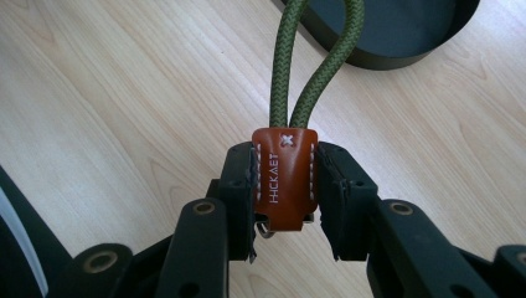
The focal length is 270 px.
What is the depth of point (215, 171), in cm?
23.4
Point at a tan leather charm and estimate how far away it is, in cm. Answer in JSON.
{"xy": [285, 145], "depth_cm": 9.7}
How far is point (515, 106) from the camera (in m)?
0.246
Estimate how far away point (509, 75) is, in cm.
24.9
